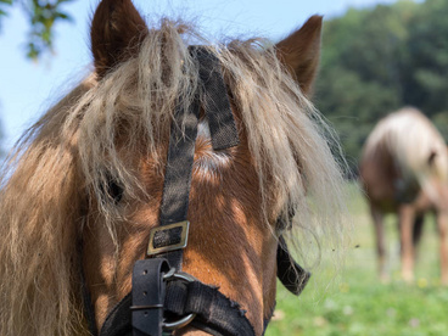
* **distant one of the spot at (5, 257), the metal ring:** The spot at (5, 257)
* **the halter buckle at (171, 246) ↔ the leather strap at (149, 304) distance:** 2.2 in
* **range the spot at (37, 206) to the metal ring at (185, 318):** 7.9 in
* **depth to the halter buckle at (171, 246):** 23.4 in
